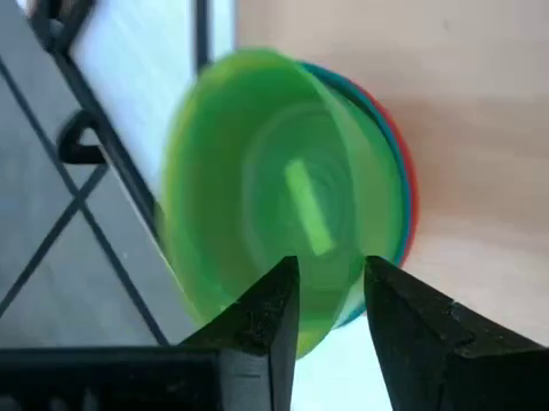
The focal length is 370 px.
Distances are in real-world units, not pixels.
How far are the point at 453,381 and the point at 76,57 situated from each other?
617mm

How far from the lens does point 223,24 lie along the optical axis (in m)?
0.209

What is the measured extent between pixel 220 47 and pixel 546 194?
18.0 centimetres

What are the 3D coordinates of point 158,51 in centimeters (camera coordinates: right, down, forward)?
(-13.9, -18.5, 45.6)

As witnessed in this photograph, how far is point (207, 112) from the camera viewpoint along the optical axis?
0.569 ft

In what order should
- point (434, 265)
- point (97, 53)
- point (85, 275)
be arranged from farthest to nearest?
point (85, 275) > point (97, 53) > point (434, 265)

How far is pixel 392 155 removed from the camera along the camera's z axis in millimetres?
141

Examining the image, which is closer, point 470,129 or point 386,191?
point 386,191

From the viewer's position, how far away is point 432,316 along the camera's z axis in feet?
0.216

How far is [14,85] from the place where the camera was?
2.151 meters

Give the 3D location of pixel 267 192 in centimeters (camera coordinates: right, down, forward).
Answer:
(-0.3, -0.7, 19.3)

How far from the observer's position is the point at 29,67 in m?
2.052

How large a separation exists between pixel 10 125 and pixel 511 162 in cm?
267.2

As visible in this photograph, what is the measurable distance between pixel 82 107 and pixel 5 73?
2174 millimetres

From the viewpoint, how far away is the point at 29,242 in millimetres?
2322

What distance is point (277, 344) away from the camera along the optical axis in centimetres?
6.3

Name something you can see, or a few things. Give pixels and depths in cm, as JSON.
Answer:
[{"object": "cyan bowl", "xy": [372, 105], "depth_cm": 14.0}]
